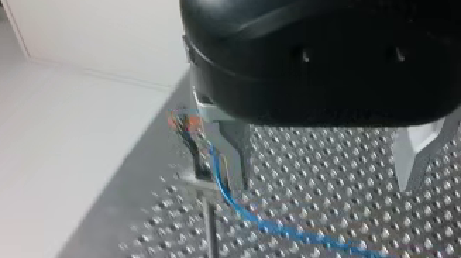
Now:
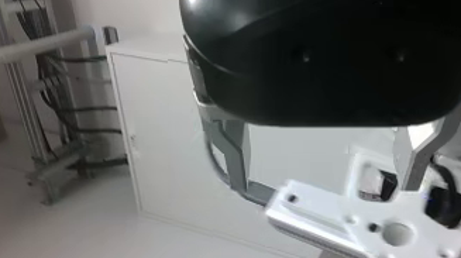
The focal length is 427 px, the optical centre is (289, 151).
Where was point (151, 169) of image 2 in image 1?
[29, 6]
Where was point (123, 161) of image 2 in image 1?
out of view
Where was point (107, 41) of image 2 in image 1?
out of view
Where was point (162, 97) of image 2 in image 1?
out of view
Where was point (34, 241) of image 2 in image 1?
out of view
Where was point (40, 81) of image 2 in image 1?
out of view
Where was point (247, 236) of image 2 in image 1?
[152, 77]
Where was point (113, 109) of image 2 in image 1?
out of view
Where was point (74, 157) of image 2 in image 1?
out of view
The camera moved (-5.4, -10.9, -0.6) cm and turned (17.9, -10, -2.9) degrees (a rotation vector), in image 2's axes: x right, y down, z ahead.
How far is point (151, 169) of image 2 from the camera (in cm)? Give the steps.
Same point in image 1: (29, 6)
Lens distortion: small
Without the rotation = (29, 6) rotated by (-17.9, 10, 2.9) degrees = (136, 141)
Parallax in y = 141 - 169 = -28 px
Pixels from centre = 141 - 151 = -10 px
Depth = (focal length × move down - pixels from centre × move ahead) / parallax = (427 × (-10.9) - (-10) × (-0.6)) / (-28) = (-4654.3 - 6) / (-28) = -4660.3 / (-28) = 166.4 cm
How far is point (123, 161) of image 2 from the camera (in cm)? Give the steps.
Same point in image 1: out of view, so can't triangulate
Depth by eye ≈ 203.1 cm
